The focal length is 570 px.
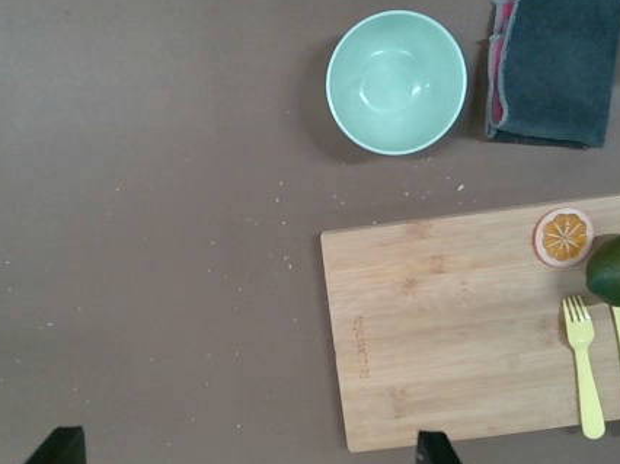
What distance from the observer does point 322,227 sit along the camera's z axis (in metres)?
0.56

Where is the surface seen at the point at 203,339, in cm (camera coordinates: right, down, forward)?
(-11.1, 11.1, 57.8)

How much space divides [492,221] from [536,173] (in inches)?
2.53

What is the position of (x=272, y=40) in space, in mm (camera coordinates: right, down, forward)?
(-35, -179, 526)

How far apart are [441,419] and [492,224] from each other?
20.9 centimetres

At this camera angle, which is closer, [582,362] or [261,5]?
[261,5]

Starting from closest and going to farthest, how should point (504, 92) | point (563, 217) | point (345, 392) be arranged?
1. point (504, 92)
2. point (563, 217)
3. point (345, 392)

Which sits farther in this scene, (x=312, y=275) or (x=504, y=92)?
(x=312, y=275)

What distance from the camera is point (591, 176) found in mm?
553

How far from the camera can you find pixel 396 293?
55.8 cm

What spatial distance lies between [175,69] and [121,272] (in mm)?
208

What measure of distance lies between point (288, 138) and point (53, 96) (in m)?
0.23

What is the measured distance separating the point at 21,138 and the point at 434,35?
398 millimetres

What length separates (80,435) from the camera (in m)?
0.15

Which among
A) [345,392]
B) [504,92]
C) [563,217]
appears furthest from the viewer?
[345,392]

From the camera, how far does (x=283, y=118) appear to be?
0.54 meters

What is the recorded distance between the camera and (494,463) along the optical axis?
0.61m

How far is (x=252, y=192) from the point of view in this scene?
0.55 meters

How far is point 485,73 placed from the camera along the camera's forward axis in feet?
1.75

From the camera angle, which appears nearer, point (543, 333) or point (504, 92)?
point (504, 92)

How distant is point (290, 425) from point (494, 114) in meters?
0.37

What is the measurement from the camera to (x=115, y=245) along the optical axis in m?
0.56

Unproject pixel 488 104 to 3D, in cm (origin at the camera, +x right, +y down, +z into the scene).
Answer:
(16.3, -11.8, 52.2)
